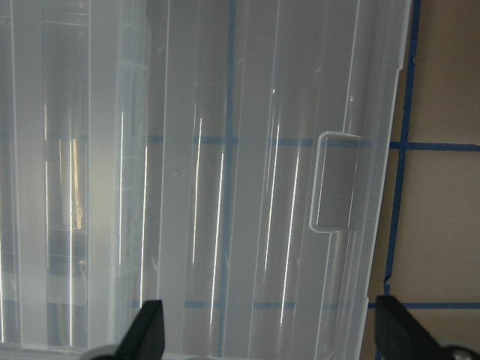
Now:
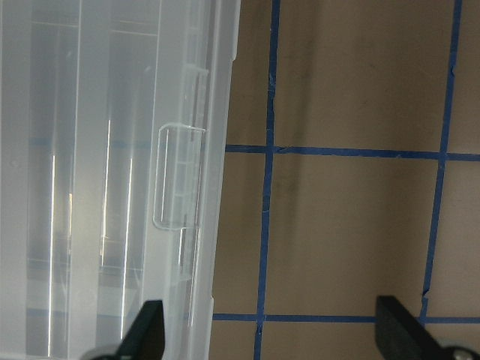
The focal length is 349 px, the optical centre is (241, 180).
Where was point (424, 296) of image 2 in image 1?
[386, 283]
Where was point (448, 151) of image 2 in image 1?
[408, 140]
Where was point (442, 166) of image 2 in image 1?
[403, 155]
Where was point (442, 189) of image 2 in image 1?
[402, 178]
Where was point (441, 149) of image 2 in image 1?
[402, 139]
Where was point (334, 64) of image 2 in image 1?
[292, 55]
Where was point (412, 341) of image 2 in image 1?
on the gripper
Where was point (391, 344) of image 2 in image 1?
on the gripper
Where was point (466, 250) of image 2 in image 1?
[428, 237]
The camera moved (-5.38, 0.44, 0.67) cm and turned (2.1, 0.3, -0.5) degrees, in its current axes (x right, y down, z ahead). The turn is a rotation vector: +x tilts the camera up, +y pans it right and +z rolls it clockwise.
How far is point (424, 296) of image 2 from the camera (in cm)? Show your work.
Same point in image 1: (386, 283)
Lens distortion: small
Corrected for the turn = (386, 283) rotated by (-2.1, -0.3, 0.5) degrees = (385, 298)
Disparity in x = 385 − 424 = -39 px
Pixels from centre = 385 − 241 = 144 px
Depth = (focal length × move right − pixels from centre × move ahead) ÷ disparity = (349 × (-5.38) − 144 × 0.67) ÷ (-39) = (-1877.62 − 96.48) ÷ (-39) = -1974.1 ÷ (-39) = 50.6 cm
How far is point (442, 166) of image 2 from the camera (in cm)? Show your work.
Same point in image 1: (403, 155)
Lens distortion: small
Corrected for the turn = (403, 155) rotated by (-2.1, -0.3, 0.5) degrees = (401, 169)
Disparity in x = 401 − 442 = -41 px
Pixels from centre = 401 − 241 = 160 px
Depth = (focal length × move right − pixels from centre × move ahead) ÷ disparity = (349 × (-5.38) − 160 × 0.67) ÷ (-41) = (-1877.62 − 107.2) ÷ (-41) = -1984.82 ÷ (-41) = 48.4 cm
